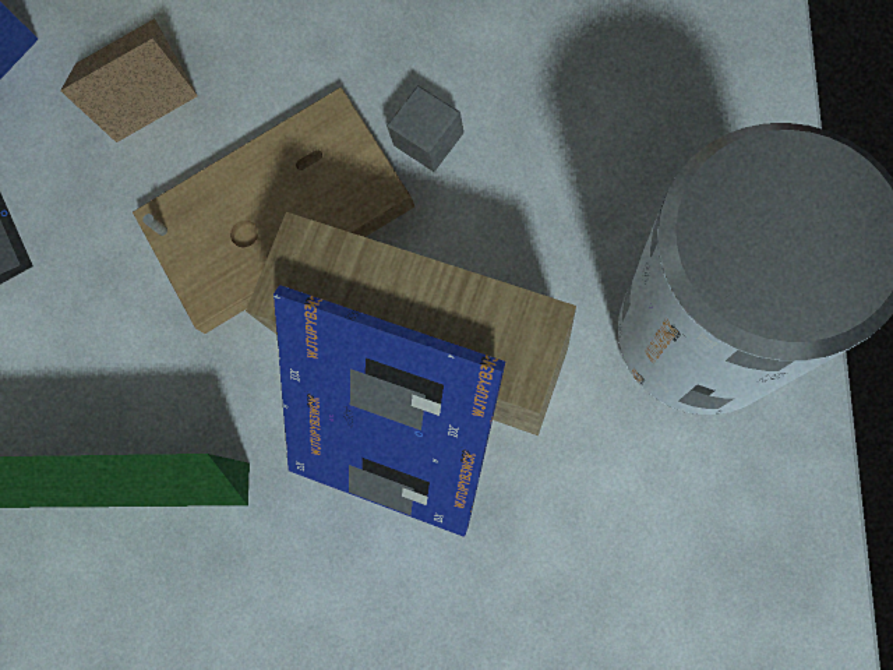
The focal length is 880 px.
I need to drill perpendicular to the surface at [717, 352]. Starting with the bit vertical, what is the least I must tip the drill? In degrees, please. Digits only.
90
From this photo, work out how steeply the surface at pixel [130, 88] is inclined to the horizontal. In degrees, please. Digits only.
90
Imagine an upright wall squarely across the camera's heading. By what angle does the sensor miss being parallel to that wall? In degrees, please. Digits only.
77
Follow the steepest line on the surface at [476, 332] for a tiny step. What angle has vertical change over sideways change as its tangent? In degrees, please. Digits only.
0
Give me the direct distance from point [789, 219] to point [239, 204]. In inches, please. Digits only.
9
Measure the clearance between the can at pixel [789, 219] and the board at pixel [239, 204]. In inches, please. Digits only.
4
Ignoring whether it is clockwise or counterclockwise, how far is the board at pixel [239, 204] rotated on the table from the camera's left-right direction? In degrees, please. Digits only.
31
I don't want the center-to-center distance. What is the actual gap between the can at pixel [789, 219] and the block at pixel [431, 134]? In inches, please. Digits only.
4
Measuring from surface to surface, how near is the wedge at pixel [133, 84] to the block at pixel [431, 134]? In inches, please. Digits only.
4
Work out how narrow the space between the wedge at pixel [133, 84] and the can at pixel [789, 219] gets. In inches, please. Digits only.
8
